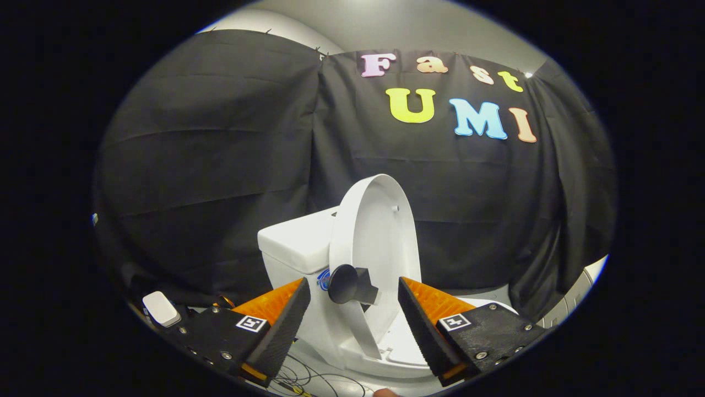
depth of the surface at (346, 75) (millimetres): 950
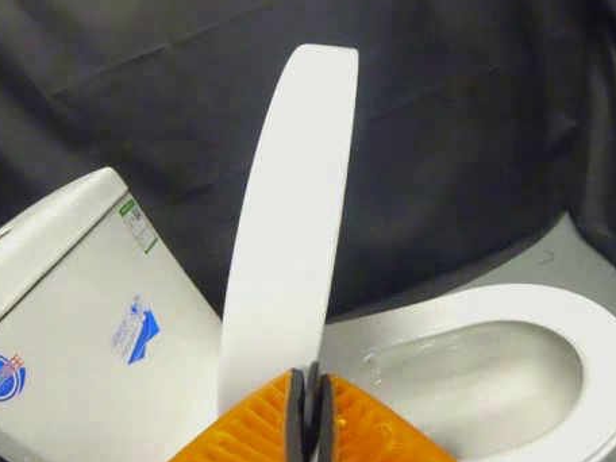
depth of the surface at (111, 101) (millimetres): 911
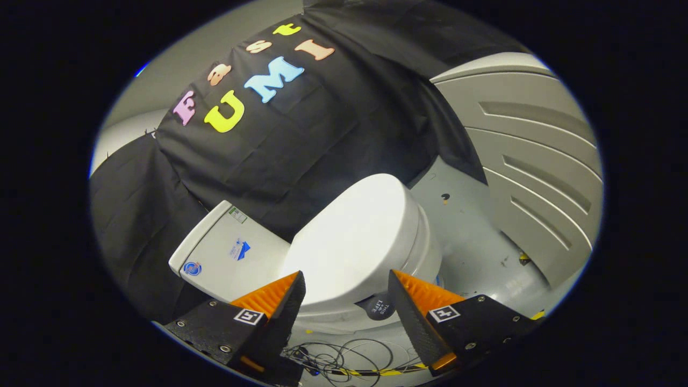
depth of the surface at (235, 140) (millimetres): 895
